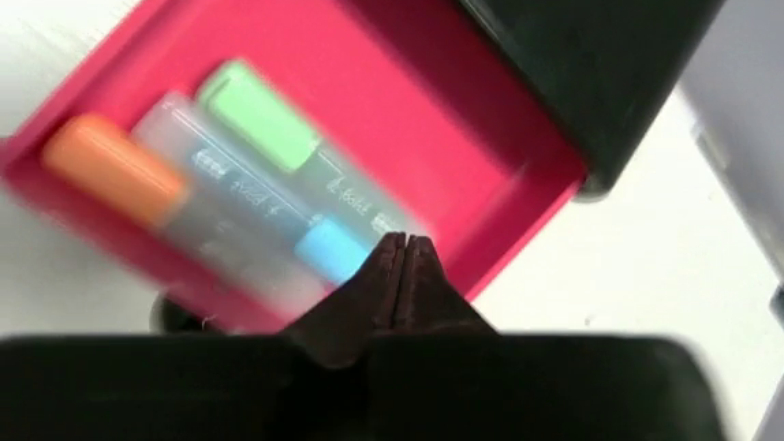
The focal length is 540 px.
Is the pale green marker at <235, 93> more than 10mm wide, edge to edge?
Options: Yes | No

Yes

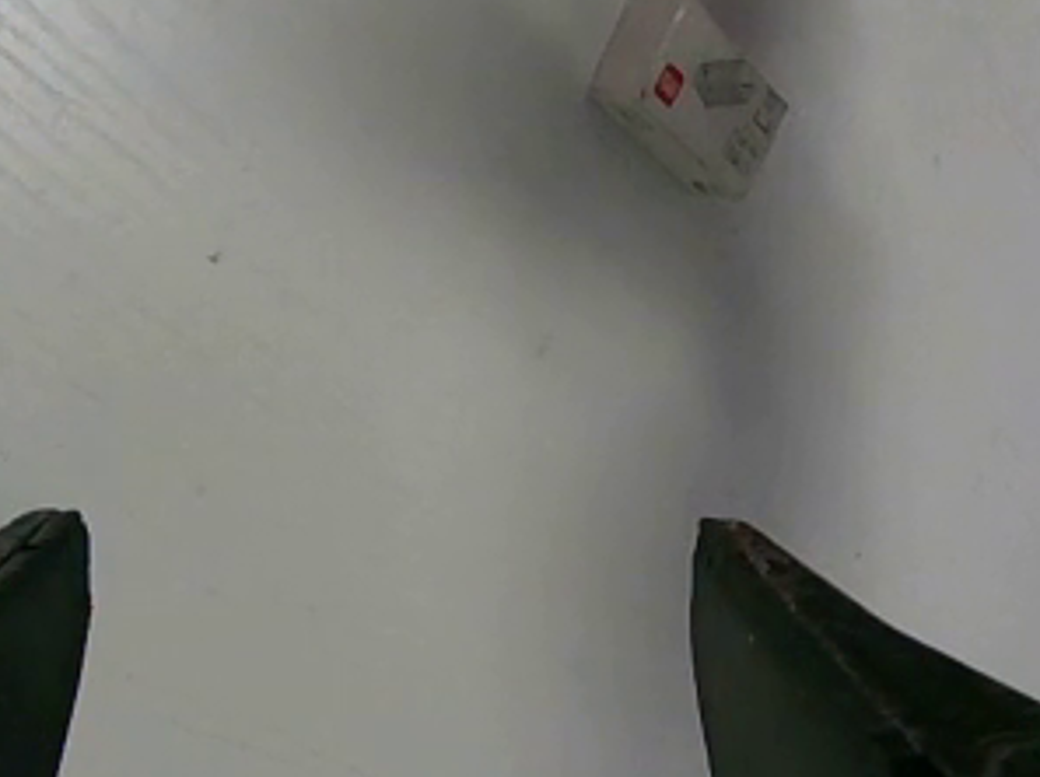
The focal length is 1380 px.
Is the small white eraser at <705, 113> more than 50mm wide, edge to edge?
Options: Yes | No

No

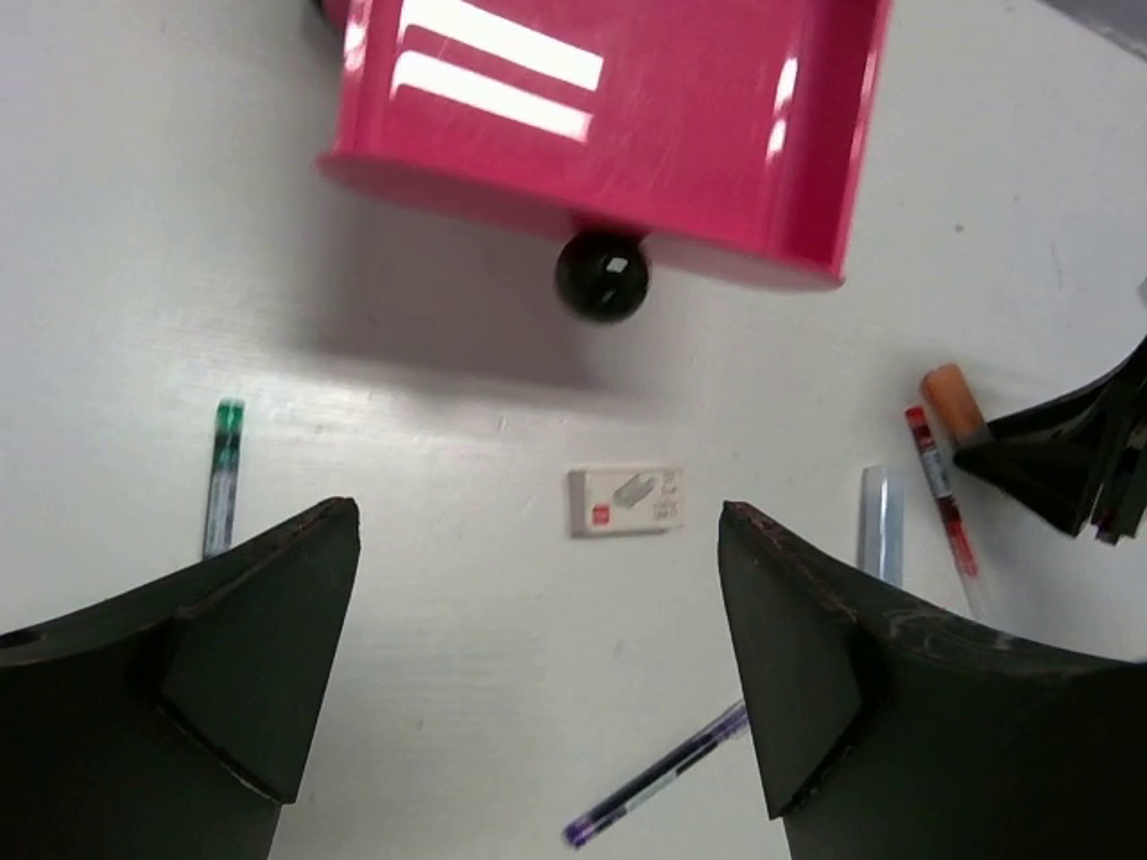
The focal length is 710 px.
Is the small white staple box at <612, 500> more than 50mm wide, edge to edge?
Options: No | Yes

No

